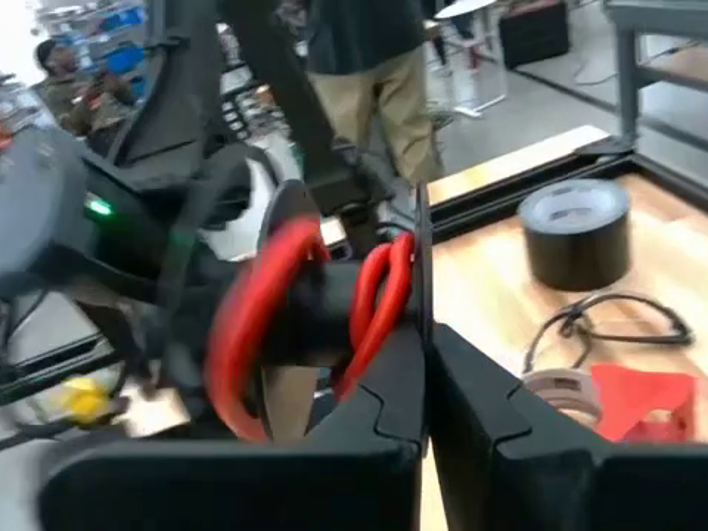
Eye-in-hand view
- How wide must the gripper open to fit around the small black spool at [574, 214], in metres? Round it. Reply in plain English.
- 0.09 m
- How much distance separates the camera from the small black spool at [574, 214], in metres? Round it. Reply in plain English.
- Maybe 0.47 m.
